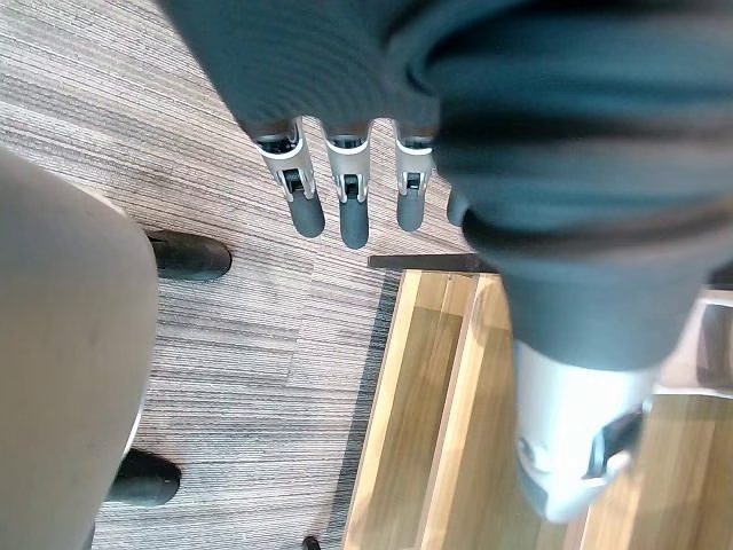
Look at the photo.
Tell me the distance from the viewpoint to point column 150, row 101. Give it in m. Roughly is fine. Approximately 0.46 metres.
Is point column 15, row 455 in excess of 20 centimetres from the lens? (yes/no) No.
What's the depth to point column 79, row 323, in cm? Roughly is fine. Approximately 13 centimetres.
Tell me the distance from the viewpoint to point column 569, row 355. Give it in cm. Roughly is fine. Approximately 6 centimetres.
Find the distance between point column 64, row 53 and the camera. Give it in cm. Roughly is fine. Approximately 42 centimetres.
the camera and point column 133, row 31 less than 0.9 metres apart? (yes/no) Yes.
